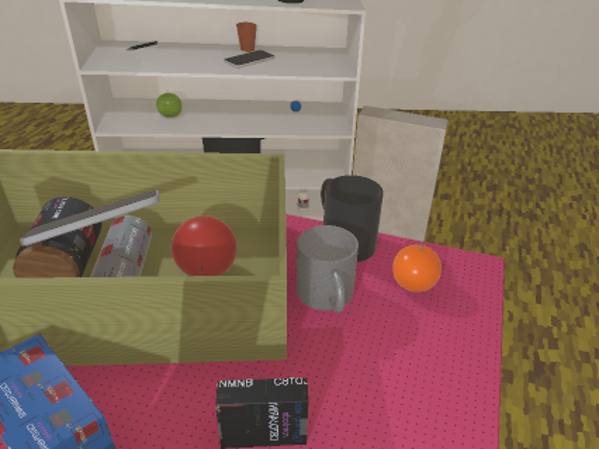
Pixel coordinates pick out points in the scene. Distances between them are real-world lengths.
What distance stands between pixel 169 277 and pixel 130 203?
0.130 meters

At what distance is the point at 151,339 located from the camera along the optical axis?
23.26 inches

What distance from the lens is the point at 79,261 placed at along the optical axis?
683mm

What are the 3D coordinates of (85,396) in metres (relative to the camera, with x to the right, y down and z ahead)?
(-0.186, 0.150, 0.487)

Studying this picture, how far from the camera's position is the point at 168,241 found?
0.788 meters

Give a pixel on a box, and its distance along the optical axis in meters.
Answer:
[44,420], 0.468 meters

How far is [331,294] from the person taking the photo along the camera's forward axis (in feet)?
2.192

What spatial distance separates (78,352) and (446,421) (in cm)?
39.6

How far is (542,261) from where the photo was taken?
2.242 m

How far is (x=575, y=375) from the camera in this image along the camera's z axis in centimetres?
174.5

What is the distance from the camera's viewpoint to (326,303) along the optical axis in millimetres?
676

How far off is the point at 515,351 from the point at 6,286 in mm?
1693

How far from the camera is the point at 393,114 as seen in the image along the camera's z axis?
1.908 meters

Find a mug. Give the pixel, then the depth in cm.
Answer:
[326,273], 64.8 cm

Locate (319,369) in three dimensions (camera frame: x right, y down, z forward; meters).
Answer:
(0.023, 0.163, 0.606)

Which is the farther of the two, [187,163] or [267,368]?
[187,163]

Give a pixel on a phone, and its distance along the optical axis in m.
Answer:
(90, 217), 0.619 m

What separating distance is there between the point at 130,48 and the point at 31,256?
1312 mm
